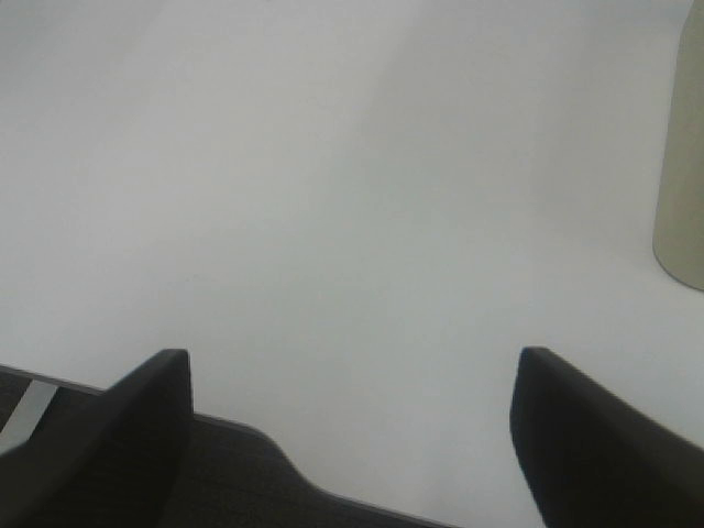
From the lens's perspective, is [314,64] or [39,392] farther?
[314,64]

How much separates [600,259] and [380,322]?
0.16 m

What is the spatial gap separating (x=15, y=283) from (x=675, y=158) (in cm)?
47.5

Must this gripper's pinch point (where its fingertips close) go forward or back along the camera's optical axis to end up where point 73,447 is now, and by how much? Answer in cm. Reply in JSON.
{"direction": "back", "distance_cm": 4.2}

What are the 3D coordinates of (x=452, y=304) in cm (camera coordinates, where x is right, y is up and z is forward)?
(6.9, -4.0, 37.5)

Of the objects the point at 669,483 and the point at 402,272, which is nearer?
the point at 669,483

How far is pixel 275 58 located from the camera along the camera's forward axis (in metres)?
0.53

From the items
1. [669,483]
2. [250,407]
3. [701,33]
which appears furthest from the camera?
[701,33]

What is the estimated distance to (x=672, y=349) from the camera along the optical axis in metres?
0.35

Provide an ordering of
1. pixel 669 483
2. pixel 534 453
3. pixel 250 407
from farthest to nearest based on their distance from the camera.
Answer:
pixel 250 407 → pixel 534 453 → pixel 669 483

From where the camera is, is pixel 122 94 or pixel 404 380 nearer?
pixel 404 380

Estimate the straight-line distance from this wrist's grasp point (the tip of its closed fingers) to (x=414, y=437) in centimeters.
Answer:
22.6

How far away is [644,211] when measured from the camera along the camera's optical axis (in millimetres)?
412

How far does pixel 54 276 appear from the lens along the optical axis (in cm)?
39.9

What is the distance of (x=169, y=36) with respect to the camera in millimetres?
551

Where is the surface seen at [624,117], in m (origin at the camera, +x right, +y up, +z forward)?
(0.229, 0.108, 0.468)

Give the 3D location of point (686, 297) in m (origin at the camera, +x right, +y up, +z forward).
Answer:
(0.224, -0.035, 0.372)

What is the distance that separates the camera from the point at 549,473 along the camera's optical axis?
0.10 metres

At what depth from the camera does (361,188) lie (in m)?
0.43

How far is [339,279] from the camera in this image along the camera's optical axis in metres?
0.39

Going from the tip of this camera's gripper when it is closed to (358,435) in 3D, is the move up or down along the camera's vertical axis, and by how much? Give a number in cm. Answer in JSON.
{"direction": "down", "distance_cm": 8.2}

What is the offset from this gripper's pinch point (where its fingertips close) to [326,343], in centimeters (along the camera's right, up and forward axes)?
(-1.7, -3.4, 24.2)

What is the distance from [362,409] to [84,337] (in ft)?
0.63

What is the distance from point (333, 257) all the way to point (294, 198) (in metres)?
0.06

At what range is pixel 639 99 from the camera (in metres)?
0.48

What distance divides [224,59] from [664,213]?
398 mm

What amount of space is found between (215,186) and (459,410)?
0.25m
